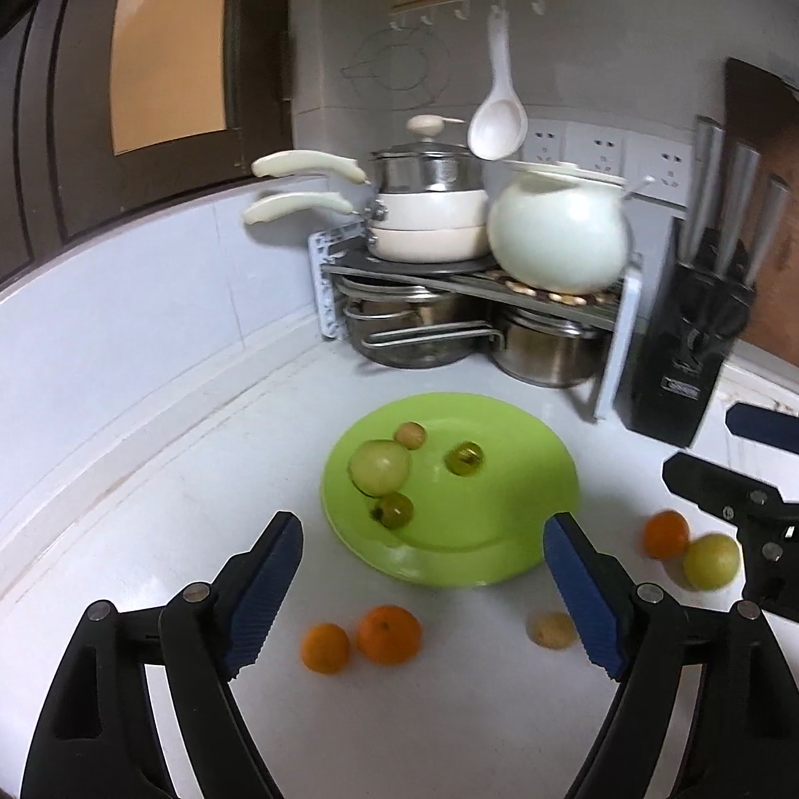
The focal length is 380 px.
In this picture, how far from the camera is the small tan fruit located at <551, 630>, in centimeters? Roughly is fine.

About 20 centimeters.

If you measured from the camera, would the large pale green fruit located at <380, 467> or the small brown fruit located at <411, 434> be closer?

It's the large pale green fruit.

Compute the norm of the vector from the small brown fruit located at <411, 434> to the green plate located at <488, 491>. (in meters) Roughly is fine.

I get 0.09 meters.

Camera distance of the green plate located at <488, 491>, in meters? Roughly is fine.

Estimated at 0.32 meters.

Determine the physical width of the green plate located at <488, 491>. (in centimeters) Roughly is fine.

Maybe 22 centimeters.

